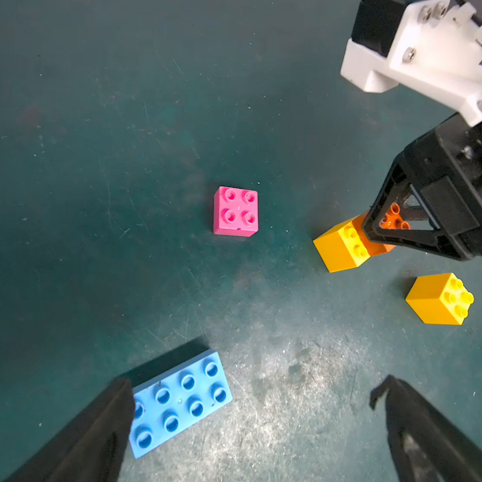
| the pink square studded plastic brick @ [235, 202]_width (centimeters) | 3.4 |
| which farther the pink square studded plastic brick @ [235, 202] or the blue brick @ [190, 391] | pink square studded plastic brick |
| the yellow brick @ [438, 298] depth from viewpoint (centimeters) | 25.2 |
